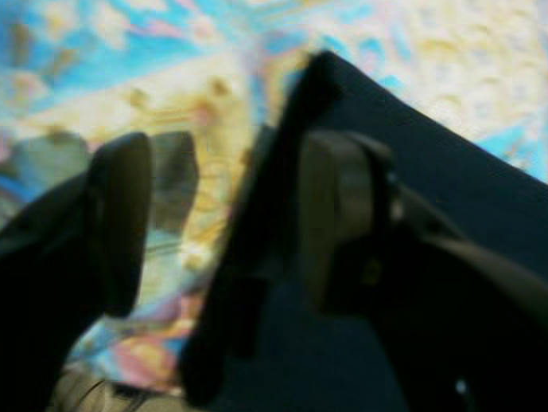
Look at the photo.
[request] Could you estimate how far the surface at (204, 34) is from the camera? Roughly is fine. Tell me briefly.
[reply] Somewhere near 7in.
[request] Is the surface at (188, 207) further away from the camera than the surface at (427, 98)? Reply YES or NO.
[reply] NO
[request] From the camera, how far is the surface at (279, 77)? Roughly is fine. Tell me briefly.
[reply] Looks like 7in.
[request] What depth would a depth sensor at the camera report for the surface at (230, 119)? Roughly is fine. Tell me briefly.
[reply] Around 7in.
[request] What's the depth to the surface at (382, 33)? Roughly is fine. Tell me briefly.
[reply] Depth: 8in.
[request] Distance from the surface at (230, 119) to the surface at (279, 77)? Roughly is fine. Tell me briefly.
[reply] About 1in apart.
